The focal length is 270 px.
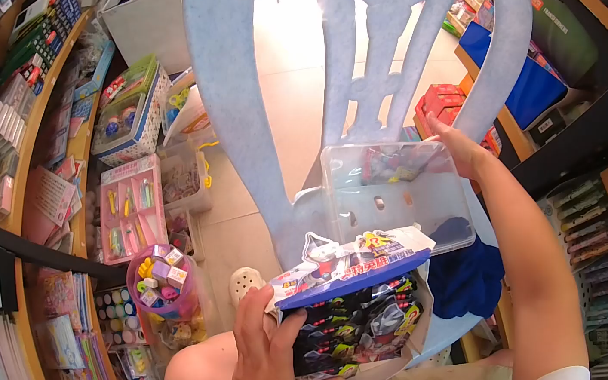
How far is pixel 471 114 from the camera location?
1.201 ft

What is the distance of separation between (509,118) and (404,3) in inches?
11.16

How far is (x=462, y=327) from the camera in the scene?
0.338 metres

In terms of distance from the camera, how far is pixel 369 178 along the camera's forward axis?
0.443 meters

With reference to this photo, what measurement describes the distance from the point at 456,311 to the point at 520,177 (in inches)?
10.39

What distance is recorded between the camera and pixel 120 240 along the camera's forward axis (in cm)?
60.9

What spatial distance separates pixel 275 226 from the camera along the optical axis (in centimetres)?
36.8

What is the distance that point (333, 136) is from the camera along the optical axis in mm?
392

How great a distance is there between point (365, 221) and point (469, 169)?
190 mm

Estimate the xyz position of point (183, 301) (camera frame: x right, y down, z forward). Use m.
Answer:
(-0.281, 0.251, 0.522)

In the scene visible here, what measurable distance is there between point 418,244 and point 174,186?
78.9 centimetres

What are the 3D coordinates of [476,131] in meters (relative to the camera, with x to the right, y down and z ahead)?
(0.296, -0.102, 0.380)

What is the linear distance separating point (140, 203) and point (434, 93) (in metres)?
0.831

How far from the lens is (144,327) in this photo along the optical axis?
53.7cm

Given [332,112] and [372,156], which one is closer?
[332,112]

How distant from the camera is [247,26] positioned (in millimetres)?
182

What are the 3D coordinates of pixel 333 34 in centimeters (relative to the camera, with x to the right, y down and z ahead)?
(2.8, -16.7, 24.7)

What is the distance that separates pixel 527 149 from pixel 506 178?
0.155 m

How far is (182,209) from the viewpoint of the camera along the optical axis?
73.1 centimetres
